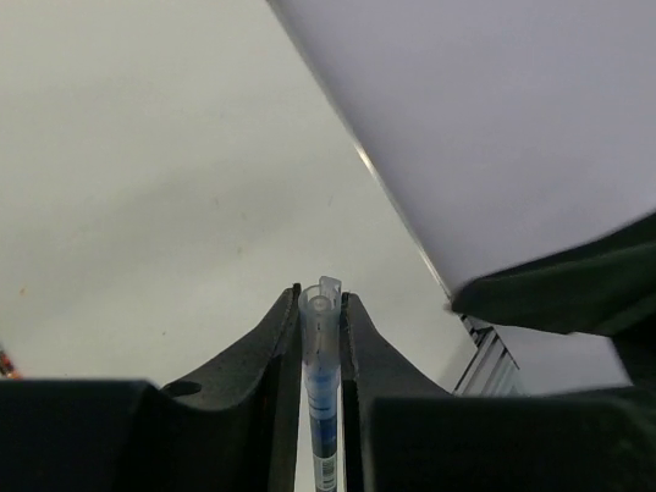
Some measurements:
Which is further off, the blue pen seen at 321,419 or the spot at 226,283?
spot at 226,283
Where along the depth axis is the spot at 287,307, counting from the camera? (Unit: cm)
12.8
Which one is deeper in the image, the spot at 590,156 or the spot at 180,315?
spot at 590,156
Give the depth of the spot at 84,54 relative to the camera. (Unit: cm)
50.3
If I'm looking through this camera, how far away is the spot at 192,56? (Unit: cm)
59.9
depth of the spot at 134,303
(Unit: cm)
44.8
